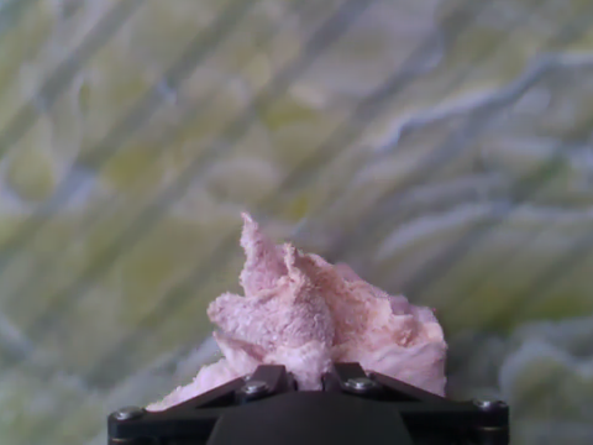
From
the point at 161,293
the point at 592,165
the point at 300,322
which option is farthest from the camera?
the point at 161,293

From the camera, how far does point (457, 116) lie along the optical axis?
10.29 inches

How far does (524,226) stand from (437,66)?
87mm

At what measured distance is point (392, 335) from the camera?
0.660ft

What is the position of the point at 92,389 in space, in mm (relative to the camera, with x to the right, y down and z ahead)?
(-107, 88, 299)

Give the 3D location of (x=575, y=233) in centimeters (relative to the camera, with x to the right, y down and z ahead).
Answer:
(13.2, 0.5, 26.0)

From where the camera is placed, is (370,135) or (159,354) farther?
(159,354)

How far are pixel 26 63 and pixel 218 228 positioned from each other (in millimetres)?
125

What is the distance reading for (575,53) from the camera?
25.2 centimetres

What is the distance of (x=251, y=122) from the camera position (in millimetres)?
274

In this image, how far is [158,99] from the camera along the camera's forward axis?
0.278 metres

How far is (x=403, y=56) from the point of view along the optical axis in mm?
262

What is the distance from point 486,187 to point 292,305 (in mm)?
127

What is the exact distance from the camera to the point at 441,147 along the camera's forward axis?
0.865 ft

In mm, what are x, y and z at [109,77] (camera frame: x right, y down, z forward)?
(-92, -72, 280)

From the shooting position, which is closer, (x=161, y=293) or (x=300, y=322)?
(x=300, y=322)

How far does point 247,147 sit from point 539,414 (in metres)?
0.194

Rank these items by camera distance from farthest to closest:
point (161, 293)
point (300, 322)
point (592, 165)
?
point (161, 293) > point (592, 165) > point (300, 322)

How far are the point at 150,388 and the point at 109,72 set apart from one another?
6.38 inches

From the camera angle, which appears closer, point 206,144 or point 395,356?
point 395,356

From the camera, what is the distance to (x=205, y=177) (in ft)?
0.917

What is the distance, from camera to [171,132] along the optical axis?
0.279 meters

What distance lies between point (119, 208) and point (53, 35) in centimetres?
9.0
